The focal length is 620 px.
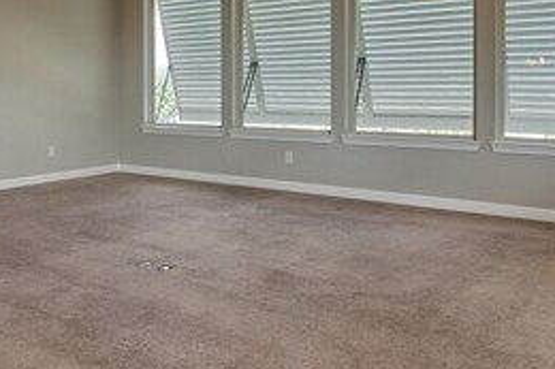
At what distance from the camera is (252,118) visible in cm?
736

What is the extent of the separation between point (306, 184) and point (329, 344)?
401 centimetres

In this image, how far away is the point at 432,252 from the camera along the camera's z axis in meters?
4.69

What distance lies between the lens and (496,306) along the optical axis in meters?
3.68

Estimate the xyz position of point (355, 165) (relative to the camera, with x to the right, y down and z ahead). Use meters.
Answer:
(0.74, -0.23, 6.69)

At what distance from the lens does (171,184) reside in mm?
7217

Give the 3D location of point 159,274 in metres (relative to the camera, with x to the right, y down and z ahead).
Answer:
(-0.76, 0.55, 3.88)

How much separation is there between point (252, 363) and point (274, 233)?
2.33 metres

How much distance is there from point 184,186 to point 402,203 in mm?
2328

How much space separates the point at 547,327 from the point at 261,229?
2262 millimetres

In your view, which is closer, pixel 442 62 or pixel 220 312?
pixel 220 312

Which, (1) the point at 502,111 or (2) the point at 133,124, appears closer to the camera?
(1) the point at 502,111

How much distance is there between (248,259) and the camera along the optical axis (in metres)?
4.31

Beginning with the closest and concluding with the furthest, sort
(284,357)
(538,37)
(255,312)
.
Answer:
1. (284,357)
2. (255,312)
3. (538,37)

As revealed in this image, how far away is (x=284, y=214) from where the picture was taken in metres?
5.77

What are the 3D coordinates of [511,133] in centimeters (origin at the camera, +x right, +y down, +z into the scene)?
(200, -50, 601)

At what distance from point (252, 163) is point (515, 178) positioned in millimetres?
2678

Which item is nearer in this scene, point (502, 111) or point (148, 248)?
point (148, 248)

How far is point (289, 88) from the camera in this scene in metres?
7.05

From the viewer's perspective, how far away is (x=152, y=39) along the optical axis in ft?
25.8

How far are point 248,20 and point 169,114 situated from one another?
5.53ft

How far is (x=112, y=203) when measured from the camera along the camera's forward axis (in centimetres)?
597

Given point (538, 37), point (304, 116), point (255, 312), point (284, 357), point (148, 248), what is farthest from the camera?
point (304, 116)
